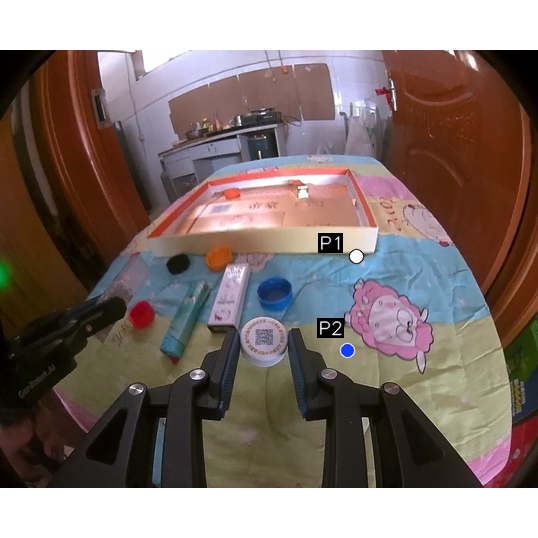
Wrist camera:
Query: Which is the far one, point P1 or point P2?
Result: Point P1
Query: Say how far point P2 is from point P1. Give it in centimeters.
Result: 10.6 centimetres
